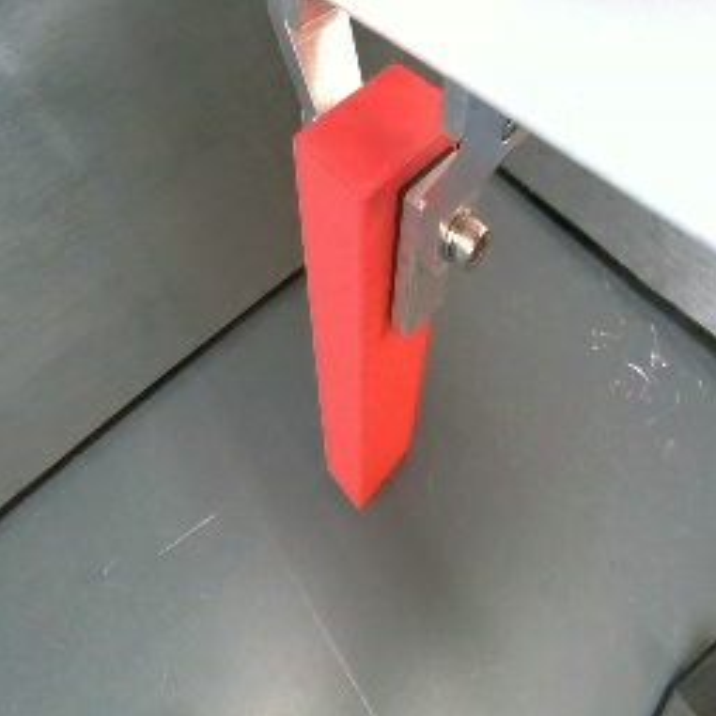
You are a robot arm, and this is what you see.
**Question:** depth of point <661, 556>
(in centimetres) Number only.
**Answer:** 21.7

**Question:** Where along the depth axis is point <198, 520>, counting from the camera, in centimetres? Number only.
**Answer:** 22.3

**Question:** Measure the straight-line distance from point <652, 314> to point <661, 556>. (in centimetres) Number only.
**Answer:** 12.0

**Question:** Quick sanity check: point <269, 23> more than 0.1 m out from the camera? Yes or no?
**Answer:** yes

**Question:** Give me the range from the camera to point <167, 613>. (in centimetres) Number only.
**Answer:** 20.4

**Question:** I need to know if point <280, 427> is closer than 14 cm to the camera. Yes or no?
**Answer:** no

